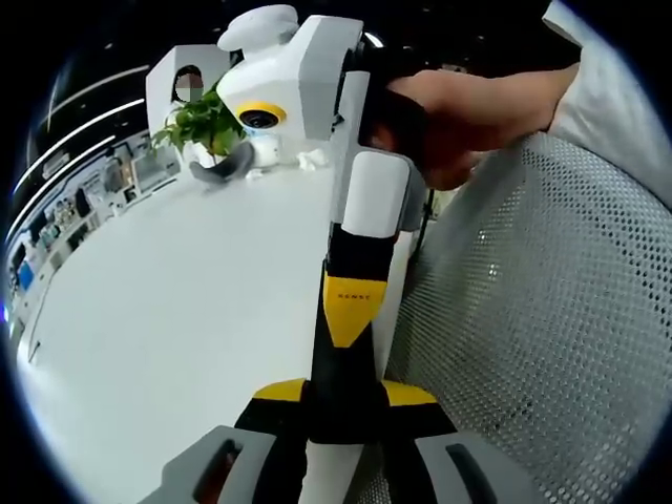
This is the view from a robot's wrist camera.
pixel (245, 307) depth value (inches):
7
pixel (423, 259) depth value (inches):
8
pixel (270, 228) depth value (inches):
11
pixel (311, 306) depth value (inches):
7
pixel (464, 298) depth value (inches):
5
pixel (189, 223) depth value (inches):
12
